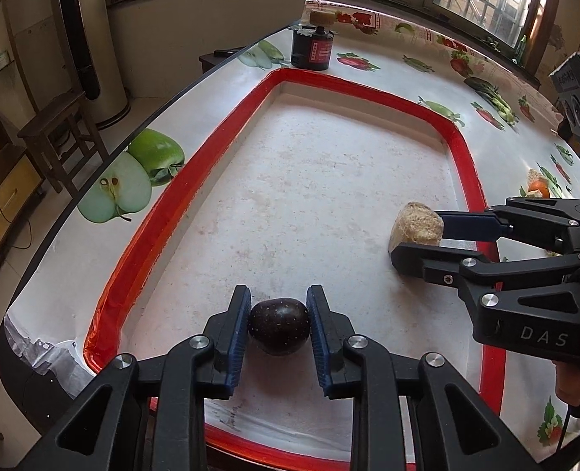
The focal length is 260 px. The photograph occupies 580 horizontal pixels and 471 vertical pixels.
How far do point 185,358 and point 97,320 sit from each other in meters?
0.06

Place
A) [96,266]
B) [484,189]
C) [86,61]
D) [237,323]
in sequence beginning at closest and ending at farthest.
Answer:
[237,323], [96,266], [484,189], [86,61]

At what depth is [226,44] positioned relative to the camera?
3.917 feet

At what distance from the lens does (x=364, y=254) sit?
0.509 ft

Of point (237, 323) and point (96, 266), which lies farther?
point (96, 266)

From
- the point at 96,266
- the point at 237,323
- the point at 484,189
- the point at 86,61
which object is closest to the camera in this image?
the point at 237,323

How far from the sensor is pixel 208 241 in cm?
14.8

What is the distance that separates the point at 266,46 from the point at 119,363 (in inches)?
15.68

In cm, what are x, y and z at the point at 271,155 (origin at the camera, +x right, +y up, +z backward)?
(-1.4, 6.3, -19.5)

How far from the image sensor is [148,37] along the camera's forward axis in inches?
44.99

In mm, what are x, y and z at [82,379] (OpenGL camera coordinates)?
(-102, -74, -82)

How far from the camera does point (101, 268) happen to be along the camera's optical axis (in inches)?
4.93

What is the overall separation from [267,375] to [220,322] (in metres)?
0.04

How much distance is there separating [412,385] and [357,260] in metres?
0.09

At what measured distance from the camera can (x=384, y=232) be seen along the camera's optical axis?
0.543 ft

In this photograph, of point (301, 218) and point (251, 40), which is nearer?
point (301, 218)

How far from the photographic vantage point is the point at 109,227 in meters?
0.14

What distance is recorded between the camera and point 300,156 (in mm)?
198

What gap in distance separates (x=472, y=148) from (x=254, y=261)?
0.30 m

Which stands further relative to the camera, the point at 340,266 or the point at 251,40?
the point at 251,40

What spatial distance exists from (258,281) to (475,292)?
108 millimetres

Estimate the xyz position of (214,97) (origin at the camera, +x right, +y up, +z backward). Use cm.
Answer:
(-7.3, 13.4, -21.9)

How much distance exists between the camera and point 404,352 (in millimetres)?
124
